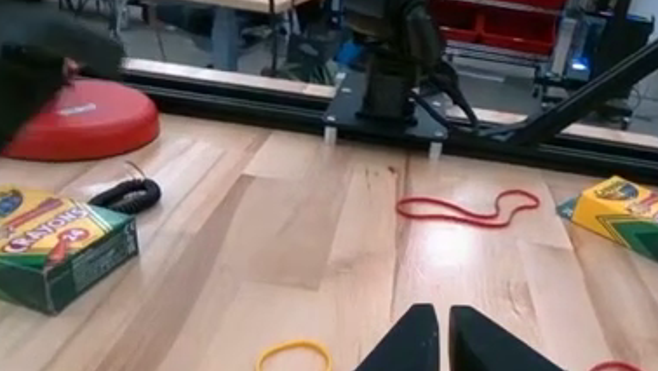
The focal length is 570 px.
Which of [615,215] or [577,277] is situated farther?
[615,215]

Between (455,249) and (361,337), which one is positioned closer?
(361,337)

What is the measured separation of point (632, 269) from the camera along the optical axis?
1.311 feet

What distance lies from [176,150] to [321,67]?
1.635 m

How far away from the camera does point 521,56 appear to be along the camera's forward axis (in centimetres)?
381.4

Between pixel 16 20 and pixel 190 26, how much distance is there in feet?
8.200

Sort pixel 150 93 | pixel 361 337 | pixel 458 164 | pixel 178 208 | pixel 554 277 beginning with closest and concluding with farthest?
pixel 361 337
pixel 554 277
pixel 178 208
pixel 458 164
pixel 150 93

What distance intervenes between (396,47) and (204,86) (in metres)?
0.228

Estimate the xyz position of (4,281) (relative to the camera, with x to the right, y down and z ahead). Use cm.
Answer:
(-17.2, 5.2, 31.6)

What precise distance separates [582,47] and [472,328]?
12.716ft

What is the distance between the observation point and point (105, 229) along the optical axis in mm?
343

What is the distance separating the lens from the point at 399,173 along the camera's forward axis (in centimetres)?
52.8

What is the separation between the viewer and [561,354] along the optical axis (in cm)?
30.7

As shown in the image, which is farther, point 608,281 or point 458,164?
point 458,164

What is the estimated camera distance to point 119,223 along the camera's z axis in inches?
13.83

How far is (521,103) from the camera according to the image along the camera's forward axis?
3367 millimetres

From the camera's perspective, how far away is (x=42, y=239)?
329 millimetres

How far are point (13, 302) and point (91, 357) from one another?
6.7cm

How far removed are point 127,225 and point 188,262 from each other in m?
0.043

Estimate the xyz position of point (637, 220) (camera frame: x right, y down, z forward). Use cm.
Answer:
(24.6, 2.7, 42.2)

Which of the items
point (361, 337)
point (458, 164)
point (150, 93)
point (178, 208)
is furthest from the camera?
point (150, 93)

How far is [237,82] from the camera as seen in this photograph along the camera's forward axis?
68.9cm

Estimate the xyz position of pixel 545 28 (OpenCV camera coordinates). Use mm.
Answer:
(1458, -1050, 3733)
